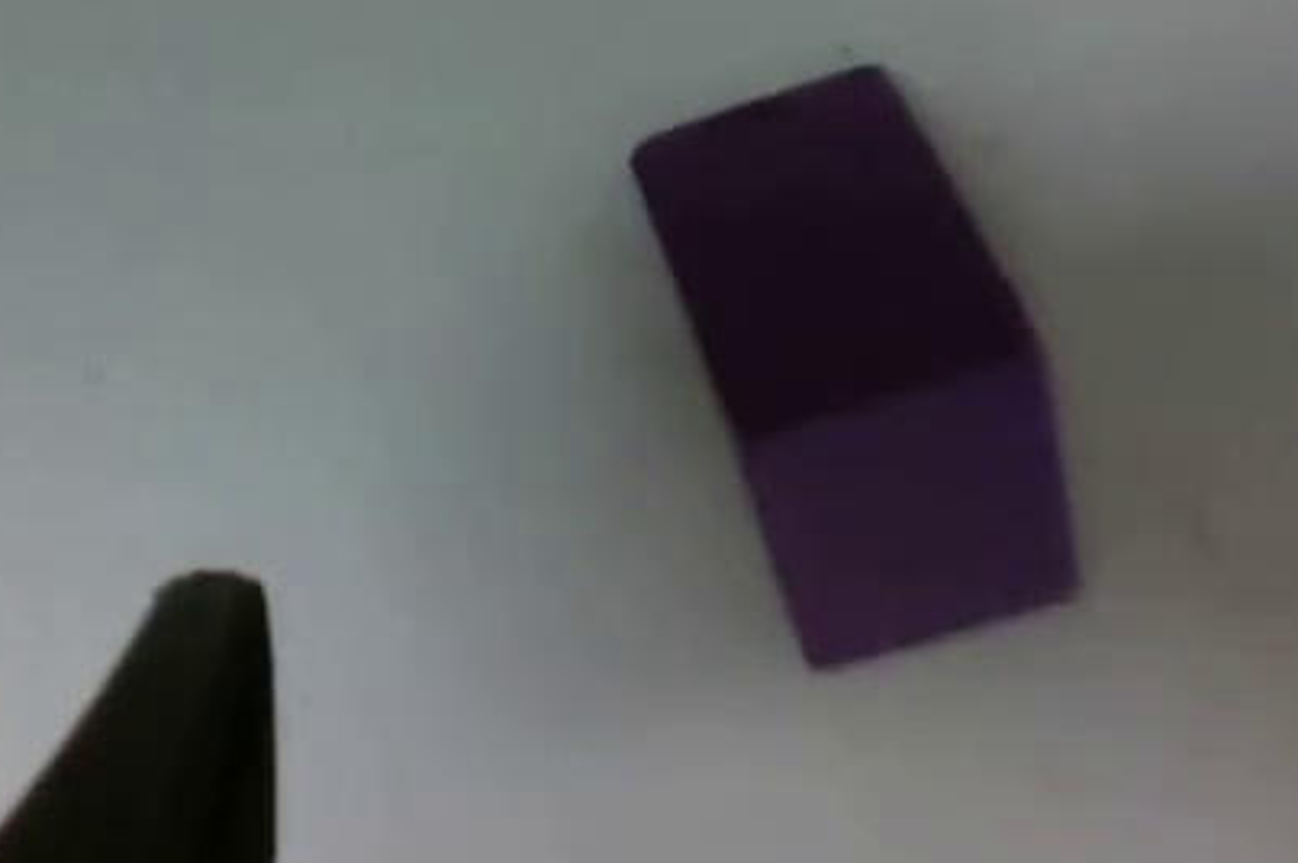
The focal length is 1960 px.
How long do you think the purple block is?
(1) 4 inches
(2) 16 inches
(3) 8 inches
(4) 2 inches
4
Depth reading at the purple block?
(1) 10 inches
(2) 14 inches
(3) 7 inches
3
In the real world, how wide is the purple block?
1 inch
